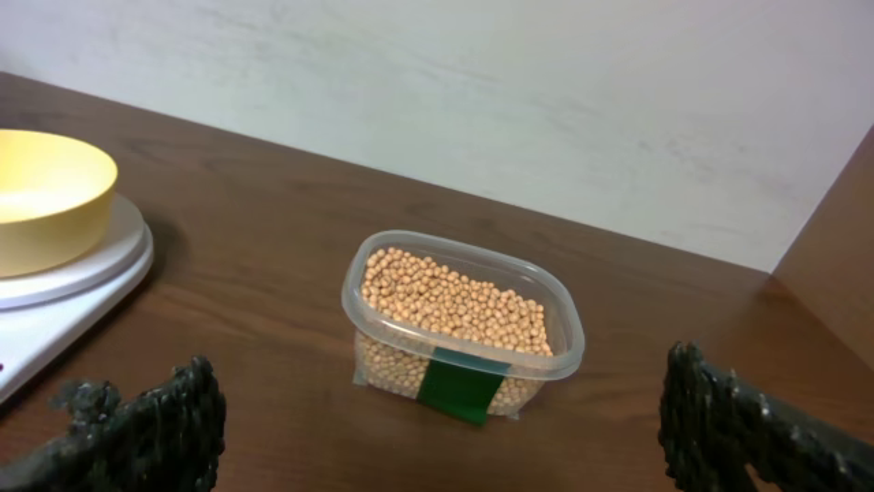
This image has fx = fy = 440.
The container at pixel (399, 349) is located 163mm from the end effector's fingertips.
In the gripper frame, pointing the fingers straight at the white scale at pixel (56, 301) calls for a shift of 228mm to the left and 70mm down.
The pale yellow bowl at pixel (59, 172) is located 342mm from the end effector's fingertips.
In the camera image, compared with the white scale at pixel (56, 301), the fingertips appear lower.
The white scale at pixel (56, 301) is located 283mm from the end effector's fingertips.
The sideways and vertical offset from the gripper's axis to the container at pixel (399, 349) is 20mm to the left and 90mm down.
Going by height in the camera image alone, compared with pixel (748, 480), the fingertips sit higher.
